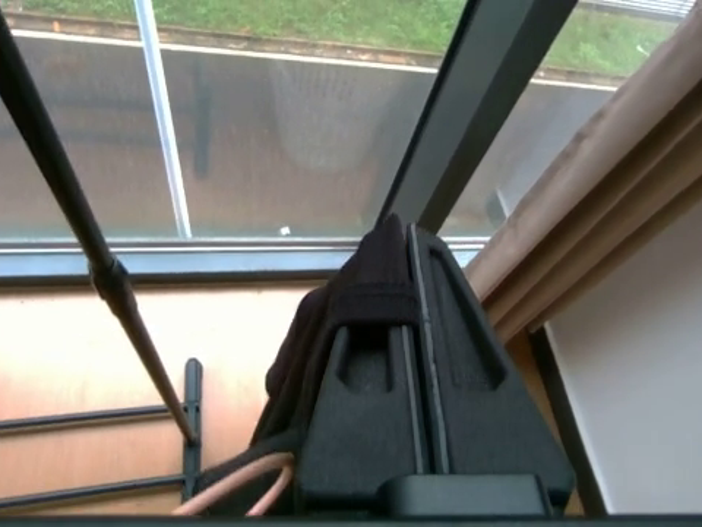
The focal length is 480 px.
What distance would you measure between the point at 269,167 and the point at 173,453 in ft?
2.31

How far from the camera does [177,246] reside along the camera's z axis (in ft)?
4.38

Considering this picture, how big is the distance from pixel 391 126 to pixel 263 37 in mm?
339

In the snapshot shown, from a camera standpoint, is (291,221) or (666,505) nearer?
(666,505)

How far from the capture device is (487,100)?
76.3 cm

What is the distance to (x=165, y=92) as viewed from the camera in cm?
90.5

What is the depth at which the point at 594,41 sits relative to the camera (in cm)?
84.7

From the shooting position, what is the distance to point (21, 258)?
124.9cm

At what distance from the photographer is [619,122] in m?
0.69

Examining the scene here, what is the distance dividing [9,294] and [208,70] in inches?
33.20

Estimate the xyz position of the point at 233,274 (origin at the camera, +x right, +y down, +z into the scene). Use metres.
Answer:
(-0.330, 0.032, 1.337)

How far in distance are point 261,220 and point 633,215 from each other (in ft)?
2.94

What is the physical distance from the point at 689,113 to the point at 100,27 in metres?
0.92

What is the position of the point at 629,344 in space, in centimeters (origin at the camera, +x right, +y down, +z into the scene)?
(66.3, 19.4, 109.1)

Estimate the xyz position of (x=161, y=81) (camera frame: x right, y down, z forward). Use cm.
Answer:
(-35.0, -33.6, 88.0)

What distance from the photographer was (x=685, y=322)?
0.94 m

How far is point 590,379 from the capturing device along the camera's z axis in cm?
123.1

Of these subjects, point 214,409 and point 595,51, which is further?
point 214,409

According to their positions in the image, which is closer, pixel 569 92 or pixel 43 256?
pixel 569 92

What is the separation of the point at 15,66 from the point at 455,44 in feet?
2.47

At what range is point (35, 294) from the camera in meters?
1.25
